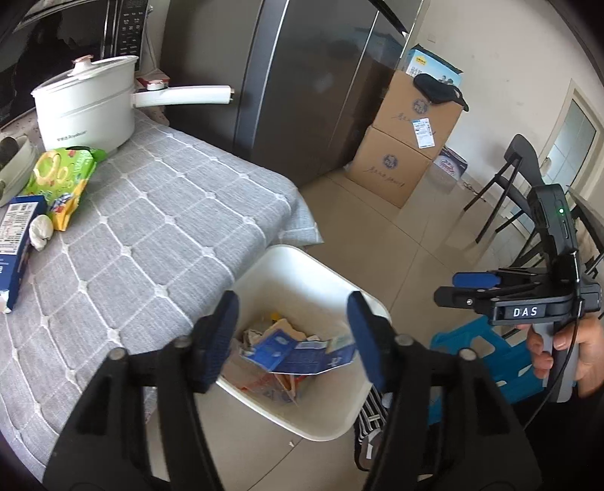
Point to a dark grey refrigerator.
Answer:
(x=302, y=83)
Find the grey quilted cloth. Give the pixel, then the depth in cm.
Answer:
(x=150, y=226), 25.0 cm
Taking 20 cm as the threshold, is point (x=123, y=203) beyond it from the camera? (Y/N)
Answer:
Y
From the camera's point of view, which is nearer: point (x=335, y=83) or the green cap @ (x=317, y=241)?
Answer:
not visible
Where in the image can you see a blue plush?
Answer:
no blue plush in this image
